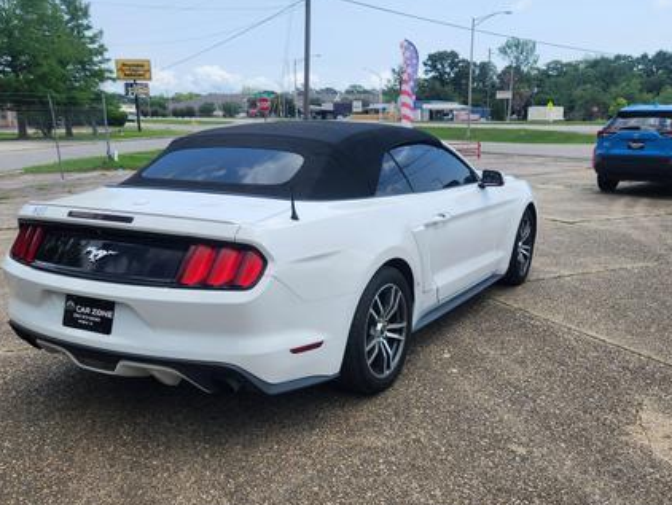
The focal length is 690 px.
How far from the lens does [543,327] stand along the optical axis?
5085 mm

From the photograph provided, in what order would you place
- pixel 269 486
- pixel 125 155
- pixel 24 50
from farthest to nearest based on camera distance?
pixel 24 50 → pixel 125 155 → pixel 269 486

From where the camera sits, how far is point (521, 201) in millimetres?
5859

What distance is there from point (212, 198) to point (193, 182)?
1.34ft

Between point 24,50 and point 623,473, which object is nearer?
point 623,473

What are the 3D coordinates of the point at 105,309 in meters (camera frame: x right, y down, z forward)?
(-1.06, 0.27, 3.19)

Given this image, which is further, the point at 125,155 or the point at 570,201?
the point at 125,155

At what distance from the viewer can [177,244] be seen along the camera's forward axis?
3.14 meters

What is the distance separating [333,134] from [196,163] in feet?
2.76

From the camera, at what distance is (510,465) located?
3118mm

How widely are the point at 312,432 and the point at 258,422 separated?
31 cm

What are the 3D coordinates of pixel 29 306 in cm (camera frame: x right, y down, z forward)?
(-156, 28, 353)

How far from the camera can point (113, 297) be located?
3.13 m

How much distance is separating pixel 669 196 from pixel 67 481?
12.5 m

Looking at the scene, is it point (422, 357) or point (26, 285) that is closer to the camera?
point (26, 285)

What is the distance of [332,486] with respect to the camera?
117 inches

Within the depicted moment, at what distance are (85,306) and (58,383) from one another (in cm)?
108

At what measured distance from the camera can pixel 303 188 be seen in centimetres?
365

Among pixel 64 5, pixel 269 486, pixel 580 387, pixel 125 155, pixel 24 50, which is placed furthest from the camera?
pixel 64 5

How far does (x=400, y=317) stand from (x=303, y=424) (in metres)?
0.88

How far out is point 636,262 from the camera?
7302 mm

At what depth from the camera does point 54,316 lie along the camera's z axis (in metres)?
3.38

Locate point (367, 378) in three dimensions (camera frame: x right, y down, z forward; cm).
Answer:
(17, 68, 369)
